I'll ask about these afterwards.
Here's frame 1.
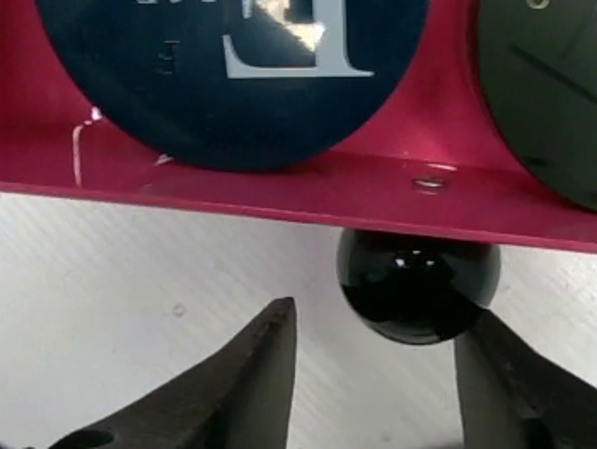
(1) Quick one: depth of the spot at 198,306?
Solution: 9.5 in.
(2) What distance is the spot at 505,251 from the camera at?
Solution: 9.1 in.
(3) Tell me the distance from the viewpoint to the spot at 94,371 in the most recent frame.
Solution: 9.6 in.
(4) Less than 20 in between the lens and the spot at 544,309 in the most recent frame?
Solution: Yes.
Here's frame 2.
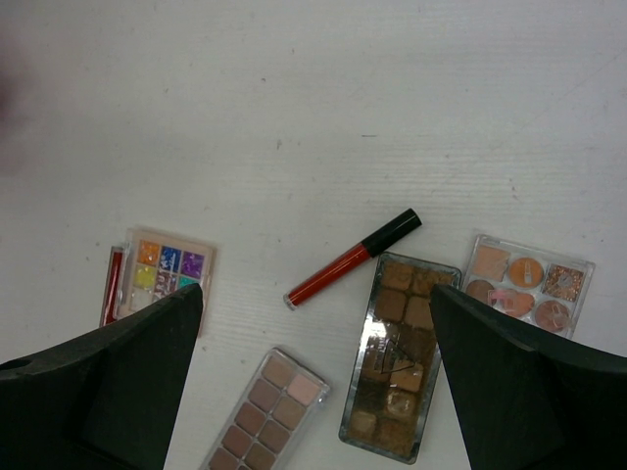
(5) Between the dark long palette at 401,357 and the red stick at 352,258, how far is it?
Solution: 2.8 in.
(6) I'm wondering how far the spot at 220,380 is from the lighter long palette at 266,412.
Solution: 1.6 in.
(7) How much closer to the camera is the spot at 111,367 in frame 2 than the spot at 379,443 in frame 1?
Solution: 6.0 in.
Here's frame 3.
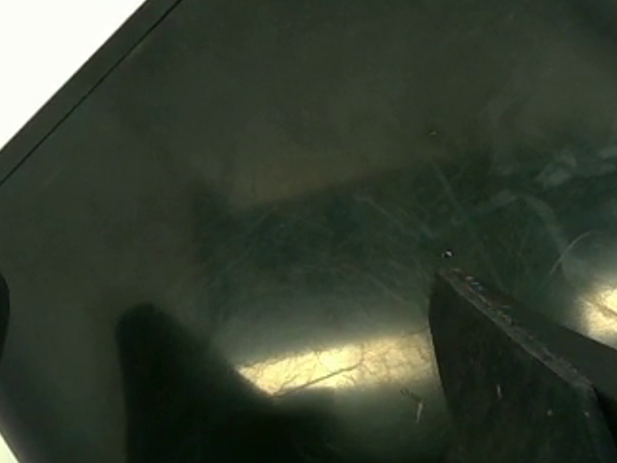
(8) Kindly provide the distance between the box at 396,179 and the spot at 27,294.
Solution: 3.6 in.
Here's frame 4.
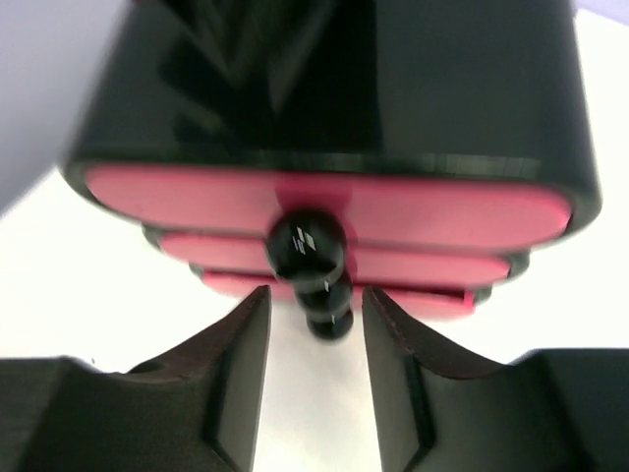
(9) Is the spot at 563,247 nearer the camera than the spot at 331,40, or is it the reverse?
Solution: The spot at 331,40.
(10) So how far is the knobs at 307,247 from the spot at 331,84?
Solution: 2.2 in.
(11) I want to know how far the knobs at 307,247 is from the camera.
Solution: 5.3 in.
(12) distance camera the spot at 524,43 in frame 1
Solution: 4.2 in.
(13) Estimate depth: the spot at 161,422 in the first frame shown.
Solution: 3.3 in.
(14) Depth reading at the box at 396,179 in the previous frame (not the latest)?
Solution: 6.4 in.
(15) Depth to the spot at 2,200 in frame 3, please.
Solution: 7.4 in.
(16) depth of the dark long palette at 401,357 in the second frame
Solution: 9.7 in.
